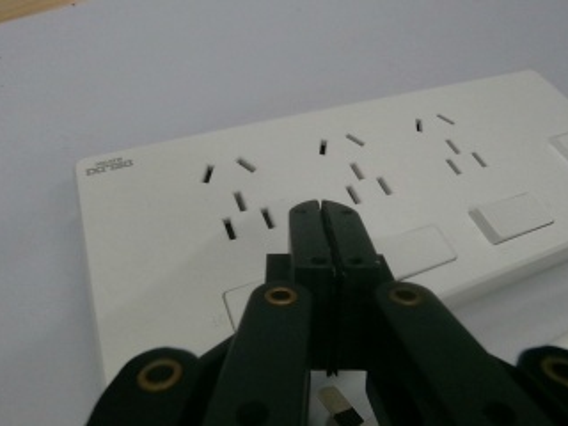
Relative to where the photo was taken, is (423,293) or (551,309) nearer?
(423,293)

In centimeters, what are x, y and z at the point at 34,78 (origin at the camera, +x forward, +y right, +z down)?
(18.5, -12.1, -6.5)

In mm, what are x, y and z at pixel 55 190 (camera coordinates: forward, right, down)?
(150, -90, -9)

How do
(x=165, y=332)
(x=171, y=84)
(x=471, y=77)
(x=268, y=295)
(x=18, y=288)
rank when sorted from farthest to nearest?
1. (x=471, y=77)
2. (x=171, y=84)
3. (x=18, y=288)
4. (x=165, y=332)
5. (x=268, y=295)

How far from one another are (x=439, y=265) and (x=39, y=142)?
0.165 m

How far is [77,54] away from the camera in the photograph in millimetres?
198

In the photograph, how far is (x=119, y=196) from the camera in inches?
4.81

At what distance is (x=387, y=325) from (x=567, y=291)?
0.123m

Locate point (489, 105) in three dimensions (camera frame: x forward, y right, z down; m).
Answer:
(0.169, 0.090, -0.047)

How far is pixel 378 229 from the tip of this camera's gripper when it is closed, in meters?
0.025

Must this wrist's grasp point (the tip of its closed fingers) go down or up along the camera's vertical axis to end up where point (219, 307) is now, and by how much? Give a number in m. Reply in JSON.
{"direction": "down", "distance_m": 0.018}

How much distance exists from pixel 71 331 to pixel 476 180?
0.149m

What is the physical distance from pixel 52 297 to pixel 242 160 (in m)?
0.078

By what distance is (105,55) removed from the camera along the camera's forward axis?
0.656ft

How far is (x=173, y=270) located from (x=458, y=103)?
0.452 feet

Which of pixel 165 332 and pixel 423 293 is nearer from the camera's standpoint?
pixel 423 293

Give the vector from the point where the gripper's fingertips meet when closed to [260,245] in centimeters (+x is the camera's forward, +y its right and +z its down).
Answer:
(0.4, -1.6, 0.2)

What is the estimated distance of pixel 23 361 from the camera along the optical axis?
0.115 meters

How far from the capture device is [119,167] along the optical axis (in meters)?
0.128

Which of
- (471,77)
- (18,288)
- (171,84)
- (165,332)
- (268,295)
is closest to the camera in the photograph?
(268,295)

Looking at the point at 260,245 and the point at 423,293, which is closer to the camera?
the point at 423,293

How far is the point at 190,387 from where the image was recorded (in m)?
0.056

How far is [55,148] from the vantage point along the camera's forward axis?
0.162 metres

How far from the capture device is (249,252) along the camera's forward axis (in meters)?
0.115

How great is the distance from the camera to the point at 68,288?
129 millimetres

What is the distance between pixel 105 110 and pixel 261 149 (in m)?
0.087

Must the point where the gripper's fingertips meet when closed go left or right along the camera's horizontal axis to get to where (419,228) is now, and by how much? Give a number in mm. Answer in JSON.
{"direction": "right", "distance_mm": 36}
